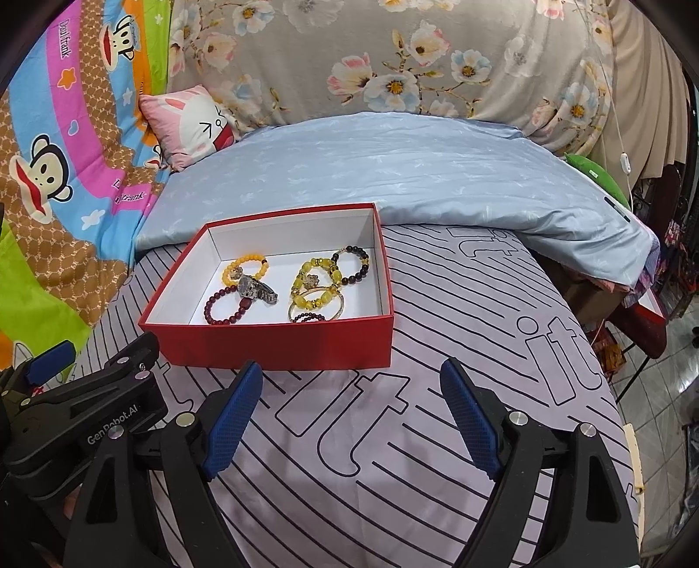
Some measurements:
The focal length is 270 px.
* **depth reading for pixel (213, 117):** 30.3 in
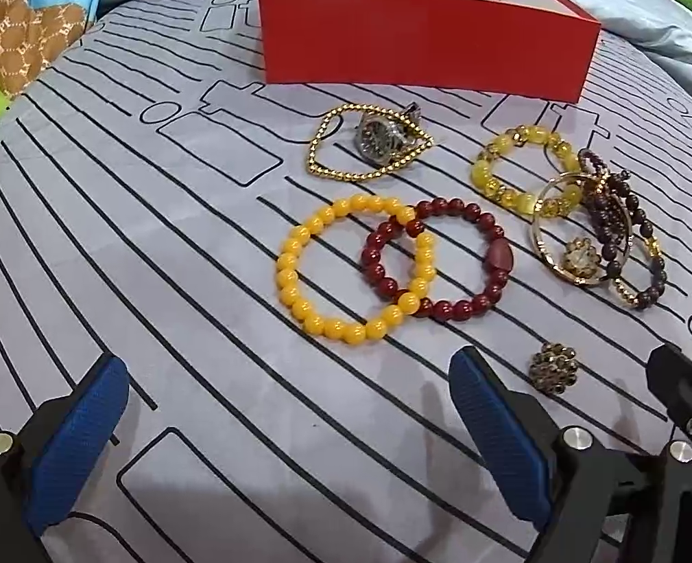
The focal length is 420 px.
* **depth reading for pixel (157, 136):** 8.2 in
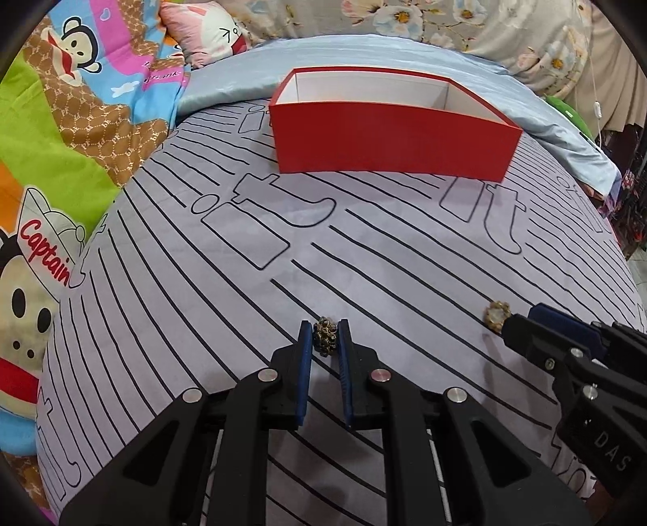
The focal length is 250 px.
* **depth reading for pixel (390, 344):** 4.8 in
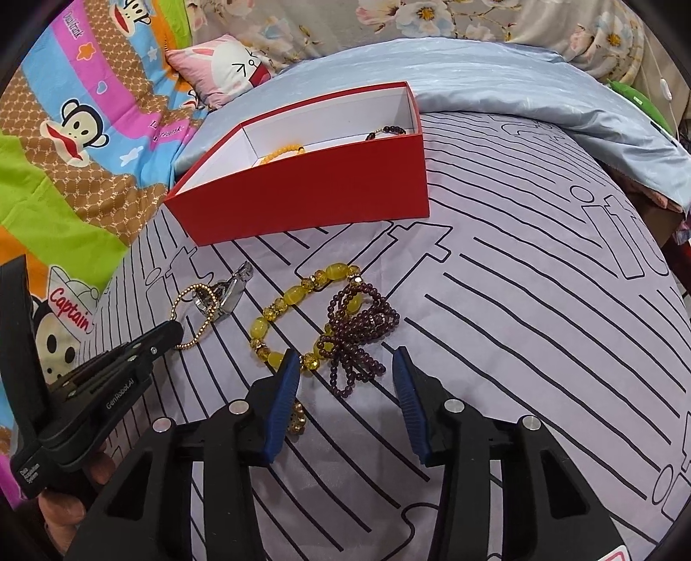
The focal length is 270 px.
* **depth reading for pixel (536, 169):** 7.3 in
